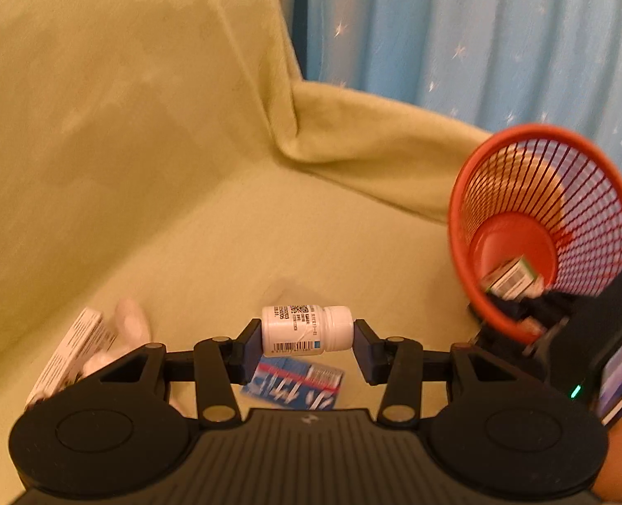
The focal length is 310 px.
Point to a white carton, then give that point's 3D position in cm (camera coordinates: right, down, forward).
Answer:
(71, 352), at (-23.1, 9.5, 21.8)

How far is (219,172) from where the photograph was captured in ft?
1.542

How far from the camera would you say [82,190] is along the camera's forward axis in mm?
260

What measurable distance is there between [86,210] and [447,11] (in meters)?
0.631

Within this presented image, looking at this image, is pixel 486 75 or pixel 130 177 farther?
pixel 486 75

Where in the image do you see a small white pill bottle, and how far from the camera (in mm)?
(305, 329), 131 mm

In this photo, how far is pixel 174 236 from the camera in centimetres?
41.1

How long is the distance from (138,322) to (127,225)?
12.6 centimetres

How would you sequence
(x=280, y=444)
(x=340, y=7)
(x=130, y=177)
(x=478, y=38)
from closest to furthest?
(x=280, y=444), (x=130, y=177), (x=478, y=38), (x=340, y=7)

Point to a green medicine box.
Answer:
(511, 275)

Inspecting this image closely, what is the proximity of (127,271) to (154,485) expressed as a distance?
1.235 ft

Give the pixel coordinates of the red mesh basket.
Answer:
[461, 219]

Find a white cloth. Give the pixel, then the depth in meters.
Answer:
(127,323), 0.287 meters

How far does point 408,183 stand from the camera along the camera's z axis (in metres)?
0.480

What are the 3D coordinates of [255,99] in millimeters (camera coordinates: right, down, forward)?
(-94, -257, 466)

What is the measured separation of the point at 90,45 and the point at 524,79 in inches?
26.42

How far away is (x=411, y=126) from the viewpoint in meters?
0.428

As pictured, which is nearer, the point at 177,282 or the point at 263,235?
the point at 177,282

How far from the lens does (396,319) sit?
0.351 metres

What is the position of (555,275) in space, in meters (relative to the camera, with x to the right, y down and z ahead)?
(0.290, 0.027, 0.280)

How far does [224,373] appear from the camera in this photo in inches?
3.07

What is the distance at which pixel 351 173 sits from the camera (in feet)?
1.710
